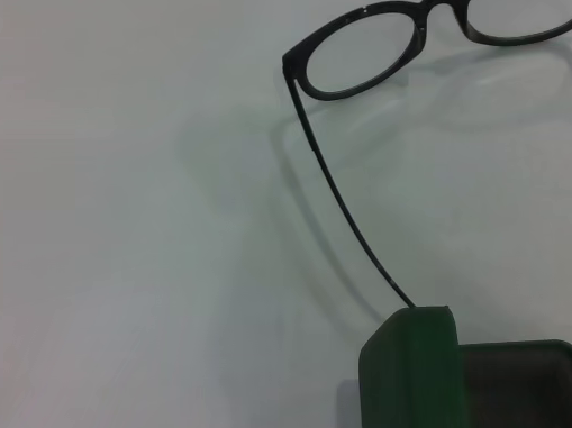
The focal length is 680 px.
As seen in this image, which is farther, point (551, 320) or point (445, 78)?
point (445, 78)

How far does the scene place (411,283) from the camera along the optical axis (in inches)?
11.68

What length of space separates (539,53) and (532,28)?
1.5cm

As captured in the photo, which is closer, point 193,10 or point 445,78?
point 445,78

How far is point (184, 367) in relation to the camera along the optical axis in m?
0.30

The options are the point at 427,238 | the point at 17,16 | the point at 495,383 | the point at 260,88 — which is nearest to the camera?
the point at 495,383

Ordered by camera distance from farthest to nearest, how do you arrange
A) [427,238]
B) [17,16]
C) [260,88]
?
[17,16] → [260,88] → [427,238]

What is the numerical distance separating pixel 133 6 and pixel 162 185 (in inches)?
4.62

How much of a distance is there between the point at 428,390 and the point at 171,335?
0.14 metres

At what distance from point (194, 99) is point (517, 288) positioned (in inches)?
7.28

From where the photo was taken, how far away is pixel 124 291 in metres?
0.32

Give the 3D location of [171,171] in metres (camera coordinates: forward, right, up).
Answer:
(0.345, -0.058, 0.022)

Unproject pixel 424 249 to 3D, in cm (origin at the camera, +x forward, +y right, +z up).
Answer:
(30.1, 6.1, -1.6)

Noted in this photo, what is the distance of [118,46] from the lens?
383 mm

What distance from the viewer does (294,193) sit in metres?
0.33

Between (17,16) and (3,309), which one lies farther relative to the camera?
(17,16)

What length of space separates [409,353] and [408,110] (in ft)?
0.50

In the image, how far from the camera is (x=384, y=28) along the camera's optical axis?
1.149 feet

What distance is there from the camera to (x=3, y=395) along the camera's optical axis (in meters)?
0.32

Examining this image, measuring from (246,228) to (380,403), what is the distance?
119 mm

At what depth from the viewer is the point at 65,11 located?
40.1 cm

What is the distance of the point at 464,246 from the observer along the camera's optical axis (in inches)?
11.74

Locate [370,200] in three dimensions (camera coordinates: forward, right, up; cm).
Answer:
(31.6, 3.9, 0.6)
